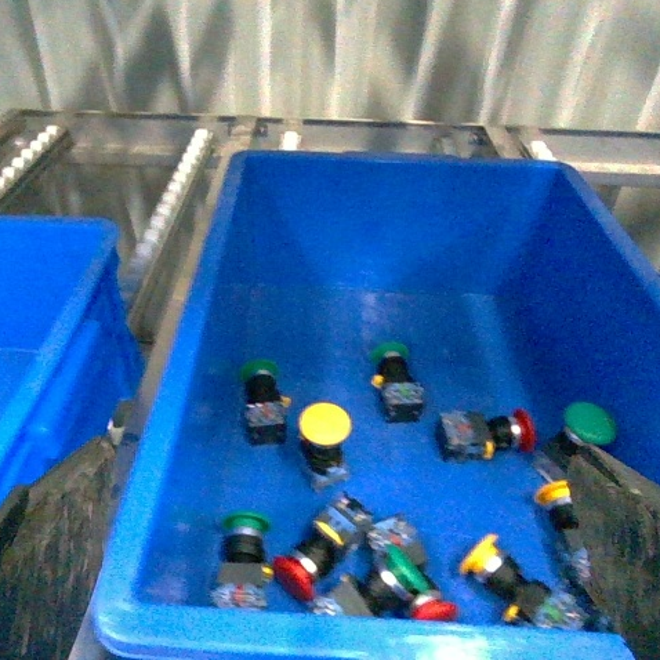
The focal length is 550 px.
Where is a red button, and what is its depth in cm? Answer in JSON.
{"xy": [292, 576], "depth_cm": 36.2}
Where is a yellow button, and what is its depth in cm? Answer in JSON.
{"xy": [326, 424], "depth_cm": 43.2}
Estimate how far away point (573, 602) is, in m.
0.35
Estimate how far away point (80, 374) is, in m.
0.37
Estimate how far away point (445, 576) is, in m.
0.38
